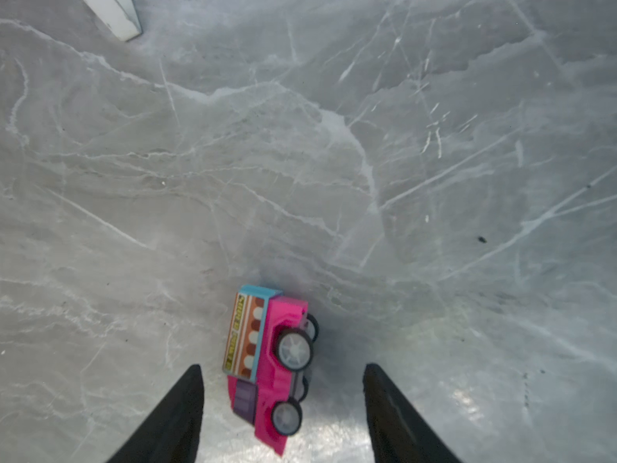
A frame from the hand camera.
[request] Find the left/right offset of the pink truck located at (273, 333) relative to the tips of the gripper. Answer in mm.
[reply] 3 millimetres left
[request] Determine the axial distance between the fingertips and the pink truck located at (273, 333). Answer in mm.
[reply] approximately 11 millimetres
